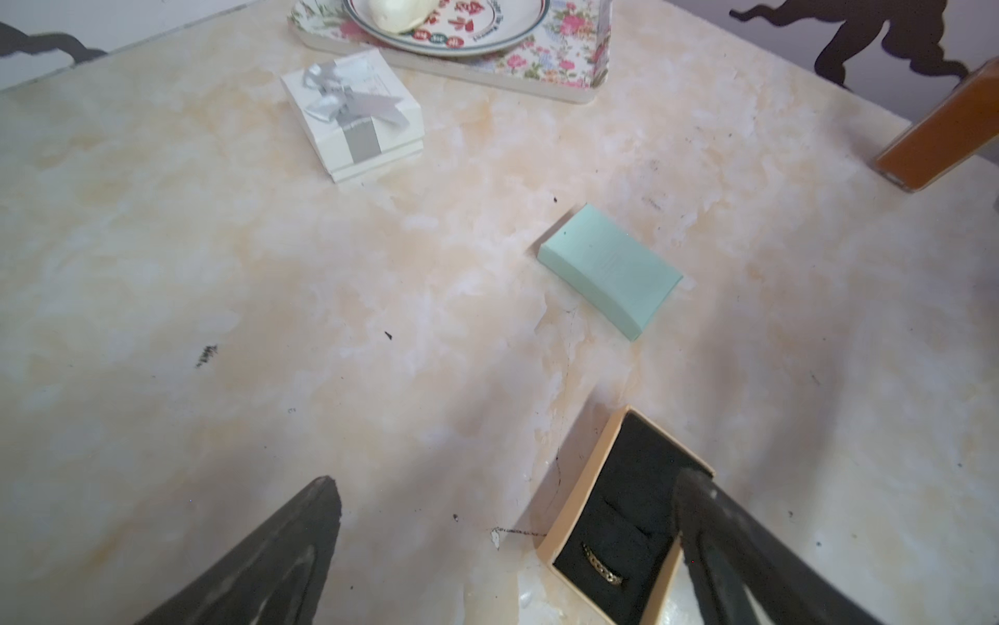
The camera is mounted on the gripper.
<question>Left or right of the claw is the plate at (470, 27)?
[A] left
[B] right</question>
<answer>[A] left</answer>
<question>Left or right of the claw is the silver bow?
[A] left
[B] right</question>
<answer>[A] left</answer>
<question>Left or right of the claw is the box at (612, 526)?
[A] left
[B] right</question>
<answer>[B] right</answer>
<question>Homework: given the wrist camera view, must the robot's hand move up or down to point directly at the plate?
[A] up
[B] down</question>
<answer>[A] up</answer>
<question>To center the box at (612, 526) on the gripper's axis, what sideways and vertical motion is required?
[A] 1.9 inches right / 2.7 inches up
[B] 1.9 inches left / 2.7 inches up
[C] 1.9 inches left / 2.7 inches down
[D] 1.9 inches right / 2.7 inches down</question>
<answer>[D] 1.9 inches right / 2.7 inches down</answer>
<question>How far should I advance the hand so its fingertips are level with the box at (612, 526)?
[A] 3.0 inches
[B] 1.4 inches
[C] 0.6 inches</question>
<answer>[B] 1.4 inches</answer>
